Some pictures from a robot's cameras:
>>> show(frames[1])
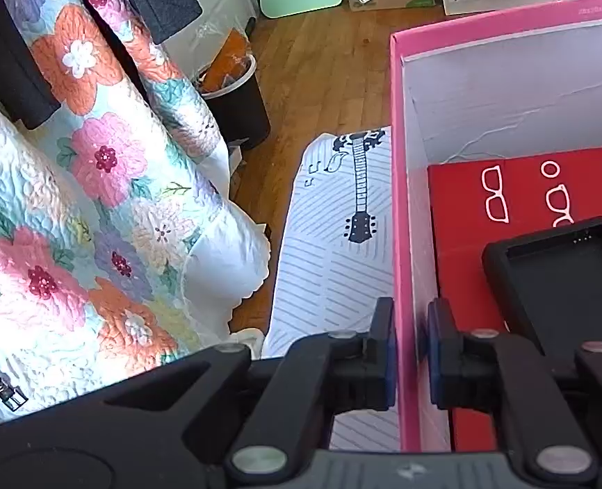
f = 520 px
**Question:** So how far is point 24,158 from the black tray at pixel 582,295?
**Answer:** Looks like 671 mm.

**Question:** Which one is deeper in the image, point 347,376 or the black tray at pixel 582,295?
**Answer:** I think the black tray at pixel 582,295.

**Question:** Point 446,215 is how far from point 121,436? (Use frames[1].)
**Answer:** Best guess: 195 mm.

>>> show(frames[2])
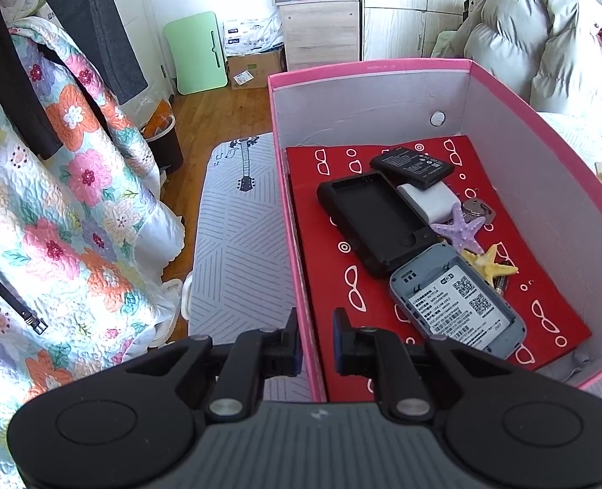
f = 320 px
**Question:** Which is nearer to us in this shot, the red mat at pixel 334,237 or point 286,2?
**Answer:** Looks like the red mat at pixel 334,237.

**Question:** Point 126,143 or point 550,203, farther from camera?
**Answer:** Point 126,143 is further.

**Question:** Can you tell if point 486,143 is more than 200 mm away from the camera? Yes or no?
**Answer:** yes

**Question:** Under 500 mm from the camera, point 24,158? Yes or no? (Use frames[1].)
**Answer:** no

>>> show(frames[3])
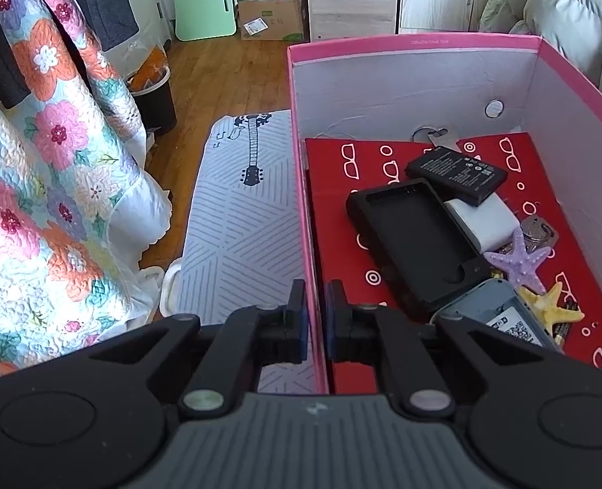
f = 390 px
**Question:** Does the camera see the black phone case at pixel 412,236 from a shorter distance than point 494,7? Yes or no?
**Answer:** yes

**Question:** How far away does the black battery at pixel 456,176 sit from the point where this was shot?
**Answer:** Somewhere near 244 mm.

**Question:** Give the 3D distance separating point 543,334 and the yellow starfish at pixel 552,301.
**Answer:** Best guess: 33 mm.

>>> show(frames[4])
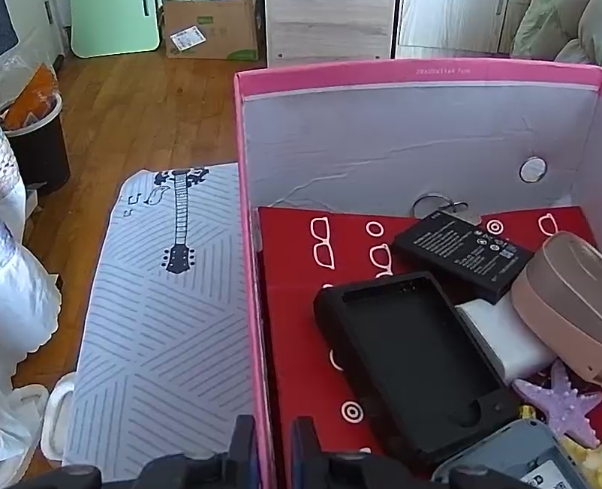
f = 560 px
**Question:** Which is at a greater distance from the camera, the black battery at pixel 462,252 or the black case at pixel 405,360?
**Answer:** The black battery is deeper.

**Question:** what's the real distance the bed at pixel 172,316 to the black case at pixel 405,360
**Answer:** 118 mm or so.

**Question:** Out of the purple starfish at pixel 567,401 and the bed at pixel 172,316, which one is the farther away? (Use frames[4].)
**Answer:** I'd go with the bed.

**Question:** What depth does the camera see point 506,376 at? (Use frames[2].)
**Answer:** It's about 61 mm away.

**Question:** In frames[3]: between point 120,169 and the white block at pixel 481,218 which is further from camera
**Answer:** Point 120,169, it's more distant.

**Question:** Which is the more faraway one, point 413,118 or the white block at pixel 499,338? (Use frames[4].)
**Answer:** Point 413,118 is deeper.

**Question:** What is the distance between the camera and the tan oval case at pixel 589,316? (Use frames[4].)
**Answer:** The depth is 213 mm.

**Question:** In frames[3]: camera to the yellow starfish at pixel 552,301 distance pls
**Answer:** Roughly 200 mm from the viewpoint.

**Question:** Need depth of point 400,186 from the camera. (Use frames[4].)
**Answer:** It's 308 mm away.

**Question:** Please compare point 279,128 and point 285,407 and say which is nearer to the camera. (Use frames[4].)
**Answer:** Point 285,407 is closer to the camera.

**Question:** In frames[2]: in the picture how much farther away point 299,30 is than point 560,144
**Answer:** The gap is 1366 mm.

